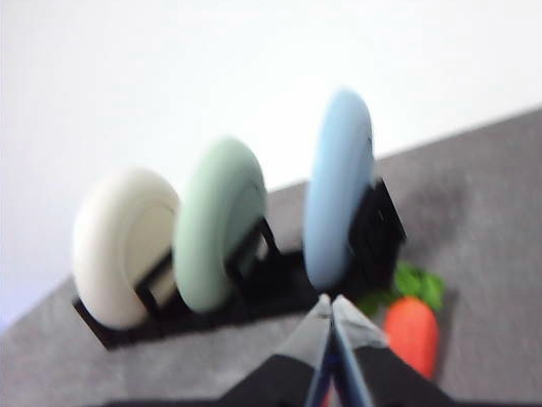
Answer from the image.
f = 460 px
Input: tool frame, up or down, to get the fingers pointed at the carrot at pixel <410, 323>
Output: down
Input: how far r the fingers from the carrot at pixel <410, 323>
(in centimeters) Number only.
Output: 23.4
